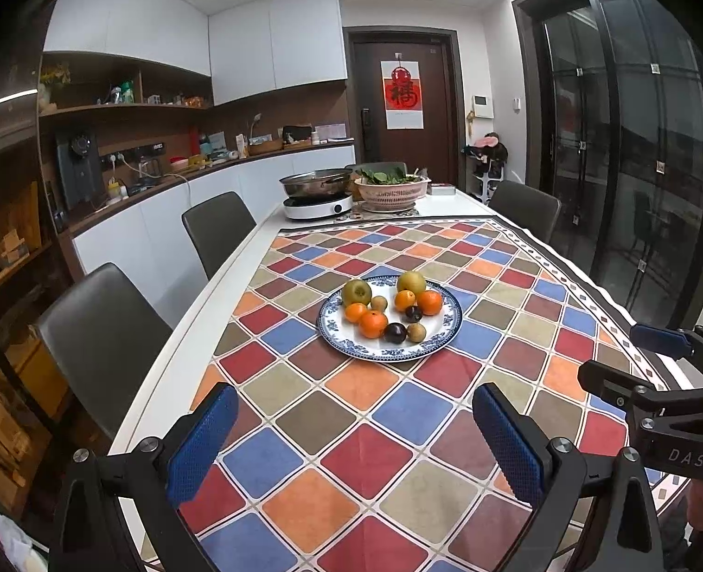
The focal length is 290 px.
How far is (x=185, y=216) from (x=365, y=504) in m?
0.972

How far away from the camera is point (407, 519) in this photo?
18.1 centimetres

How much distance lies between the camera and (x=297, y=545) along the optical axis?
0.540ft

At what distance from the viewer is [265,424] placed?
28.7 cm

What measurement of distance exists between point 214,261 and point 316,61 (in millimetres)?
1676

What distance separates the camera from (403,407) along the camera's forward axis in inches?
11.51

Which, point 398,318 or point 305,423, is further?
point 398,318

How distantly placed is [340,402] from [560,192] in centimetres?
206.9

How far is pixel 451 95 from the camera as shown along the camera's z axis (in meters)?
2.025

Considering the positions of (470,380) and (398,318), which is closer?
(470,380)

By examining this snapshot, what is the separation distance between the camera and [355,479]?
0.223 m

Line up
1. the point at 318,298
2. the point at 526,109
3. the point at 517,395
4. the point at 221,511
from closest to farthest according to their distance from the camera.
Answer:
1. the point at 221,511
2. the point at 517,395
3. the point at 318,298
4. the point at 526,109

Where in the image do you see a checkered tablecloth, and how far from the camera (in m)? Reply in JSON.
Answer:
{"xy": [367, 458], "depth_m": 0.243}

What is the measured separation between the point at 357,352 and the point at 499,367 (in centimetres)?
18.9

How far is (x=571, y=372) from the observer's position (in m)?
0.287

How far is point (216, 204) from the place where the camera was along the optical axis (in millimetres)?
1002

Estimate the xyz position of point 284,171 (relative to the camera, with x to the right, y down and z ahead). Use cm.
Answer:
(-49.6, -86.3, 197.8)

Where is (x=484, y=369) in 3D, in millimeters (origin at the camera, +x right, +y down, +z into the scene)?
(169, 104, 324)
